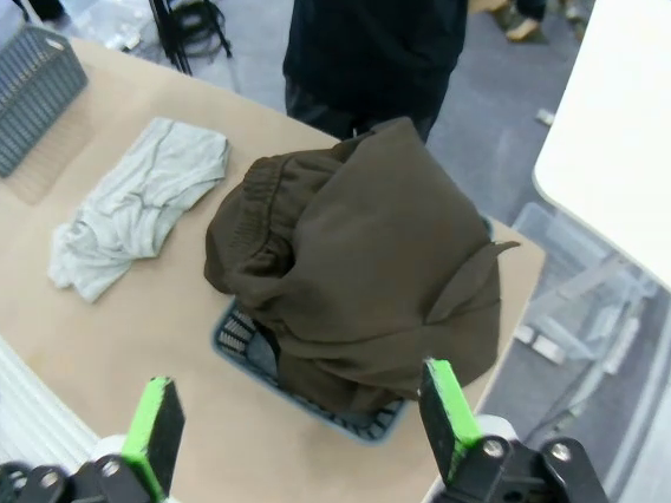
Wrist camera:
Operator: the depth at the brown garment at (354,273) in centimeters? Roughly is fine.
Robot: It's 36 cm away.
Operator: Can you tell me which is farther away, the grey T-shirt at (137,207) or the white table at (640,130)?
Robot: It's the white table.
Operator: Tell me how far into the scene the surface at (264,489) sits, measured from the camera. Answer in centimeters. Roughly is fine.
Robot: It's 50 cm away.
Operator: Distance from the surface at (223,321) to the grey T-shirt at (137,207) in centimeters? Roughly is fine.
Robot: The distance is about 29 cm.
Operator: What is the distance between the camera and the surface at (223,321) in centimeters? Roughly is fine.
Robot: Somewhere near 46 cm.
Operator: I'm wondering how far the surface at (246,198) is from the surface at (528,128). Answer in centimeters. Roughly is fine.
Robot: My estimate is 176 cm.
Operator: Depth estimate for the surface at (246,198), please. Answer in centimeters. Roughly is fine.
Robot: Approximately 43 cm.
Operator: Now find how far the white table at (640,130) is from the brown garment at (354,273). Answer in centimeters. Roughly is fine.
Robot: I get 80 cm.
